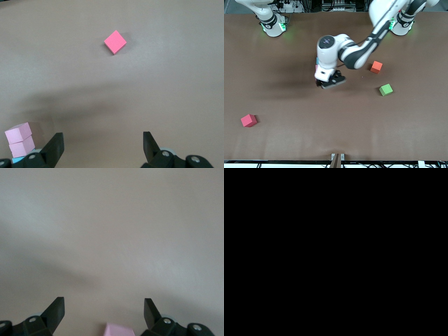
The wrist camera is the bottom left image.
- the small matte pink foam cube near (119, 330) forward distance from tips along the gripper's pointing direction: 153 mm
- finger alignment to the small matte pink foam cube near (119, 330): right by 26 mm; down by 140 mm
